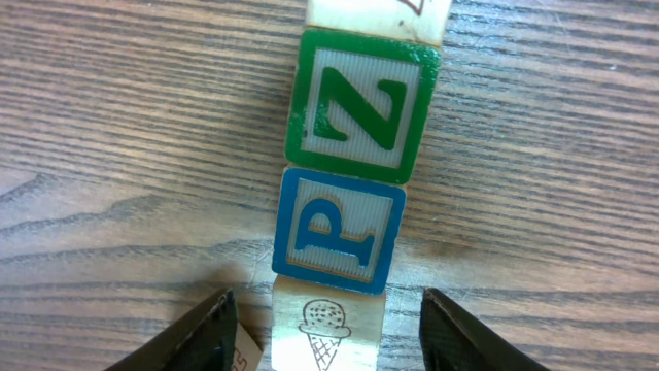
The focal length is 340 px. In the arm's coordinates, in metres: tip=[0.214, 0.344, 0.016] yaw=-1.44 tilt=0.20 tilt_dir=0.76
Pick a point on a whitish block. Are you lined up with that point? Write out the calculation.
Whitish block: pixel (325, 318)
Going straight down, the gripper lands at: (325, 306)
Error right in the image ≈ 0.001 m
Error up in the image ≈ -0.001 m
Image right, in the arm's axes = (cos(yaw), sin(yaw)) = (cos(-1.44), sin(-1.44)) = (0.130, -0.991)
Image up, in the arm's axes = (-sin(yaw), cos(yaw)) = (0.991, 0.130)
Move = error right × image right + error up × image up = 0.001 × (0.130, -0.991) + (-0.001) × (0.991, 0.130) = (-0.001, -0.001) m
Target = tip + move = (0.214, 0.344) + (-0.001, -0.001) = (0.213, 0.343) m
Length of the move = √((-0.001)² + (-0.001)²) = 0.001 m
Lined up (within 0.02 m)? 0.001 < 0.02, so yes
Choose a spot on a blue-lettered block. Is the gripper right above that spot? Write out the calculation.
Blue-lettered block: pixel (340, 215)
Going straight down, the gripper lands at: (325, 306)
Error right in the image ≈ 0.004 m
Error up in the image ≈ 0.030 m
Image right, in the arm's axes = (cos(yaw), sin(yaw)) = (cos(-1.44), sin(-1.44)) = (0.130, -0.991)
Image up, in the arm's axes = (-sin(yaw), cos(yaw)) = (0.991, 0.130)
Move = error right × image right + error up × image up = 0.004 × (0.130, -0.991) + 0.030 × (0.991, 0.130) = (0.030, 0.000) m
Target = tip + move = (0.214, 0.344) + (0.030, 0.000) = (0.244, 0.344) m
Length of the move = √(0.030² + 0.000²) = 0.030 m
Lined up (within 0.02 m)? 0.030 ≥ 0.02, so no
